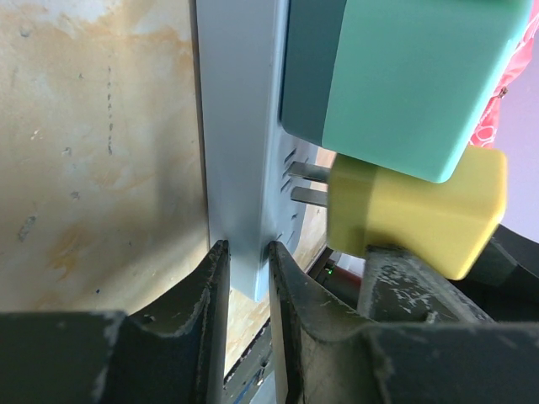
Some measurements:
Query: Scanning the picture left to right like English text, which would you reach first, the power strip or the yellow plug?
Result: the power strip
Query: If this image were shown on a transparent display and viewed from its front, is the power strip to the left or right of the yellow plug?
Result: left
